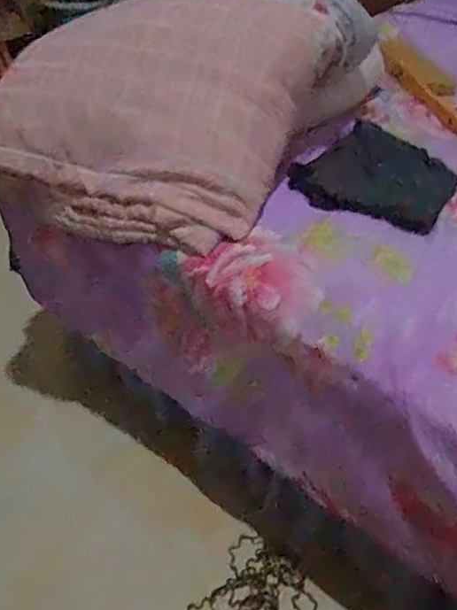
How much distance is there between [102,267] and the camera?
2.809 feet

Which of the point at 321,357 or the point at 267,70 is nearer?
the point at 321,357

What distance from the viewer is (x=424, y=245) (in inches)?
28.80

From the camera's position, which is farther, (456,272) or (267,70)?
(267,70)

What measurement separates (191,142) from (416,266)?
311mm

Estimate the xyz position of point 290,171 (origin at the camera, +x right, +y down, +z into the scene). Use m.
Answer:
(0.082, -0.174, 0.797)

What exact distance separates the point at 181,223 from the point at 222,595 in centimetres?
50.3

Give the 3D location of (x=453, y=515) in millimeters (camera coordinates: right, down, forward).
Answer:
(220, 207, 586)

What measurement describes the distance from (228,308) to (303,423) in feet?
0.536

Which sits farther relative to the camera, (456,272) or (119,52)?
(119,52)

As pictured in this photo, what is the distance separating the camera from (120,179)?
773 mm

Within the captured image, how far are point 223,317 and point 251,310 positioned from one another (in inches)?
2.20

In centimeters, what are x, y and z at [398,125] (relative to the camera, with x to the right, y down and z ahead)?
(27.2, -28.6, 97.3)

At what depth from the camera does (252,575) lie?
2.727 feet

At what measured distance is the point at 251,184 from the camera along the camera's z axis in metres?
0.758

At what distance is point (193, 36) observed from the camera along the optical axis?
771mm

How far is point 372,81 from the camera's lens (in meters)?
1.016

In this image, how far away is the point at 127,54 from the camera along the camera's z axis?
0.776 meters

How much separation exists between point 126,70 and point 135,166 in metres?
0.123

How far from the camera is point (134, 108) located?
0.763m

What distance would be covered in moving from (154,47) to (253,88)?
133 mm
